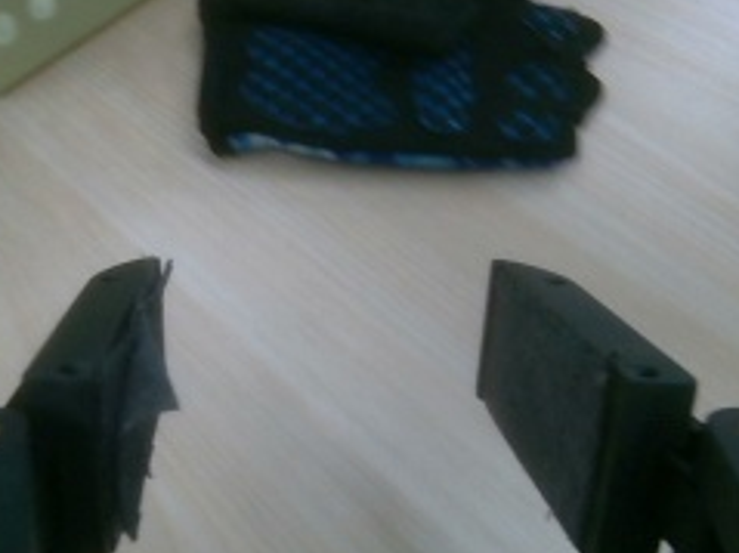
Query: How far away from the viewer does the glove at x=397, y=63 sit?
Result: about 20.5 centimetres
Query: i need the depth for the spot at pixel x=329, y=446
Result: about 15.3 centimetres
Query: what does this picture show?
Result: A wrist camera view of two dark gripper jaws open over a light wood-grain surface, with a black and blue glove ahead of them.
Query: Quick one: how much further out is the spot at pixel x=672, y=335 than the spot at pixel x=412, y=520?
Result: about 2.8 centimetres
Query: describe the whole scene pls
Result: Two dark gripper jaws come in from the left and right edges over a pale wood-grain surface, with nothing held between them. A black glove with blue patterned patches lies at the top, and the corner of a greenish object with pale round spots shows at the top left. The image is a bit blurry.
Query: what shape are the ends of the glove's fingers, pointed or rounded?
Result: Rounded, stubby ends
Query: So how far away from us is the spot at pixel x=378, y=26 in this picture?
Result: about 20.3 centimetres
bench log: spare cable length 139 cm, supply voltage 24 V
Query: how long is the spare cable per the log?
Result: 139 cm
